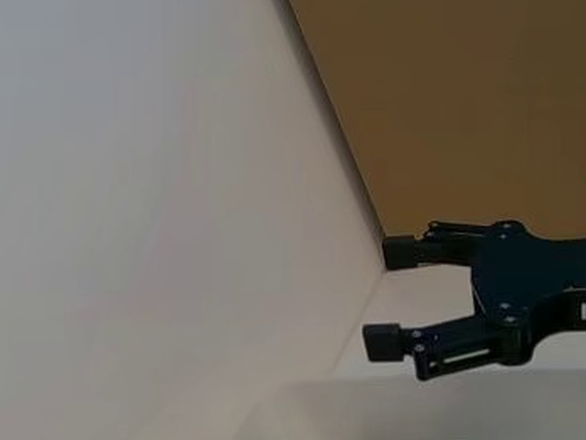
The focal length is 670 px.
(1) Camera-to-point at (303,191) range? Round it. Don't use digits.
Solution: Thirty-one inches
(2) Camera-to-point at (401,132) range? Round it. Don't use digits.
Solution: Thirty-two inches
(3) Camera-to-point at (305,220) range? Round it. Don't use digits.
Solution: Thirty-one inches
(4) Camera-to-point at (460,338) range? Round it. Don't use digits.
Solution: Twelve inches
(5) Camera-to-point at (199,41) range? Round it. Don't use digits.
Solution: Twenty-six inches
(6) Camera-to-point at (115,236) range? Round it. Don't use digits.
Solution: Twenty-one inches
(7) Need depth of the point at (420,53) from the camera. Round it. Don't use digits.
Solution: Thirty inches
